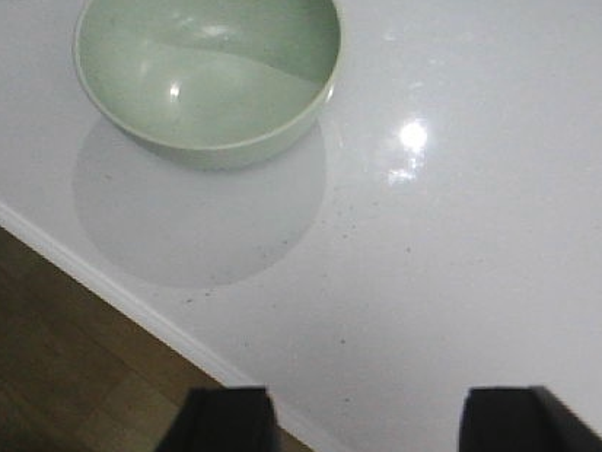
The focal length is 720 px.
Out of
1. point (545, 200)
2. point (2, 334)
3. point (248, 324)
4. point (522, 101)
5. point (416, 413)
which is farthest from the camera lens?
point (2, 334)

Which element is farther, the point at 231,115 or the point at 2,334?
the point at 2,334

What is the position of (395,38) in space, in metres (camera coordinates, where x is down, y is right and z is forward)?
(-0.114, 0.058, 0.438)

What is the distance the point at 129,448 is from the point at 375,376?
82.7cm

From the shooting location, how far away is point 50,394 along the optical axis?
3.672ft

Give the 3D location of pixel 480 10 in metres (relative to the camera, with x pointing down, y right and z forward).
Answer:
(-0.134, 0.112, 0.446)

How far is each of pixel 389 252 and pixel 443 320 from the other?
46 mm

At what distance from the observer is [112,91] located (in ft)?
1.25

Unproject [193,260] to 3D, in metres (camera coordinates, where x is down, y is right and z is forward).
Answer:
(0.018, -0.056, 0.378)

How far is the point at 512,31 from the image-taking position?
0.44 metres

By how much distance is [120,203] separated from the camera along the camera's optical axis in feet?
1.29

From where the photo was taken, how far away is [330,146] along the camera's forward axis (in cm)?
40.5

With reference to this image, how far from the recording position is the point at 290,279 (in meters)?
0.37

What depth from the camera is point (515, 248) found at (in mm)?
375

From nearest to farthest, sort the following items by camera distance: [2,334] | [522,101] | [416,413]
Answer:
1. [416,413]
2. [522,101]
3. [2,334]

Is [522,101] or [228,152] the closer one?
[228,152]

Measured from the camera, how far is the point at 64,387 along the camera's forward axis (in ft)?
3.69

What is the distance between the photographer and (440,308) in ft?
1.19

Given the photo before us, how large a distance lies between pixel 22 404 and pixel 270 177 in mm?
873

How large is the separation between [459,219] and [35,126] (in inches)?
9.49

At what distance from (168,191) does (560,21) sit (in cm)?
26.0

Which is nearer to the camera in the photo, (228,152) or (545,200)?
(228,152)

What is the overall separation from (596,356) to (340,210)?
0.15 m
